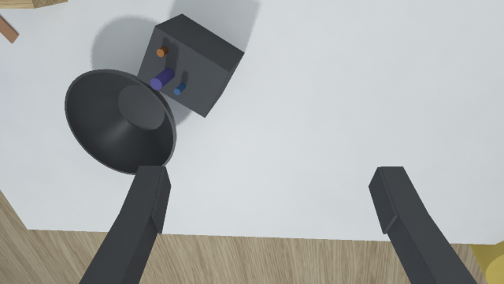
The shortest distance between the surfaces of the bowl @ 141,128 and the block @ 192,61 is 0.8 cm.
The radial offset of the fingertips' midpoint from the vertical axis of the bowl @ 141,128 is 21.2 cm.
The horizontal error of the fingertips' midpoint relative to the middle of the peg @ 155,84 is 12.1 cm.
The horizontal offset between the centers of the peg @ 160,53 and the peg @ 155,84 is 2.2 cm.
